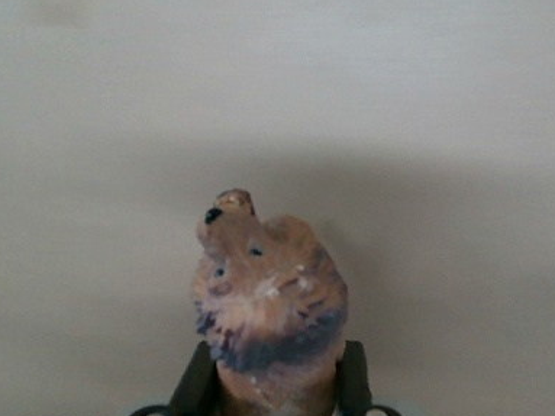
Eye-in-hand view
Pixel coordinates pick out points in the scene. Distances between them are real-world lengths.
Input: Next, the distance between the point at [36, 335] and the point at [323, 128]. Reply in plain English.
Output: About 170 mm apart.
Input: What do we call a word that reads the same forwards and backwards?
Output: It is called a palindrome.
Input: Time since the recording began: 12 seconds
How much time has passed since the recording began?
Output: 12 seconds have passed since the recording began.
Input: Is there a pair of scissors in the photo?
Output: No, there isn't.
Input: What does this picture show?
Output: A brown animal figurine with a dark nose and a furry-looking neck sits between two black gripper fingers against a plain pale background.
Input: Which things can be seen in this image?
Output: A painted brown animal figurine, two black gripper fingers and a plain pale surface are in view.
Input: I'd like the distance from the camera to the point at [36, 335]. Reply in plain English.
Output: About 281 mm.
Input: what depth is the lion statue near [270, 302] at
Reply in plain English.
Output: That's 110 mm.
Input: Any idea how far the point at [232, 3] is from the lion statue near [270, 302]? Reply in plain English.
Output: Looks like 166 mm.
